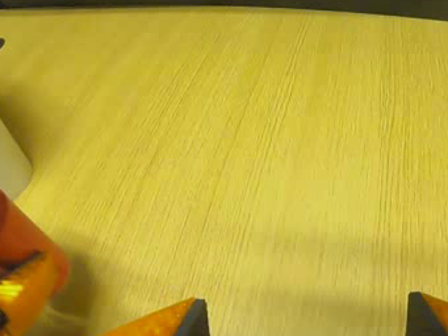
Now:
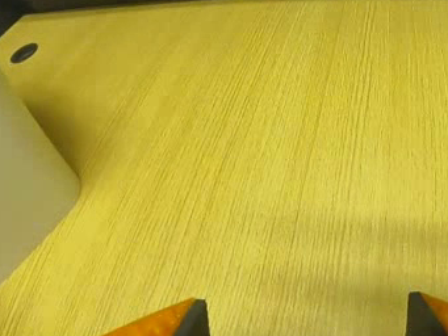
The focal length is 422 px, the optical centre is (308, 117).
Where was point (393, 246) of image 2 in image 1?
[288, 237]
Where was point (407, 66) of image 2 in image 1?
[328, 79]
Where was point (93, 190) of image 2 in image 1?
[42, 175]
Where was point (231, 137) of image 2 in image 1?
[163, 135]
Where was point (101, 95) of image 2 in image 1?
[56, 90]
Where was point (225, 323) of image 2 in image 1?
[140, 294]
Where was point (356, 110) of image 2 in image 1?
[274, 117]
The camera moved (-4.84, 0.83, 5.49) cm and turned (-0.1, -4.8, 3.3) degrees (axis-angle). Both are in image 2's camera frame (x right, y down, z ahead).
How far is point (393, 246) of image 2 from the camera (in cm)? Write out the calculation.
Match in image 1: (288, 237)
Lens distortion: too large to triangulate
Depth by eye ≈ 32.2 cm
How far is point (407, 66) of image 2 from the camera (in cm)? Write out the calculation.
Match in image 1: (328, 79)
Lens distortion: too large to triangulate
Depth by eye ≈ 47.6 cm
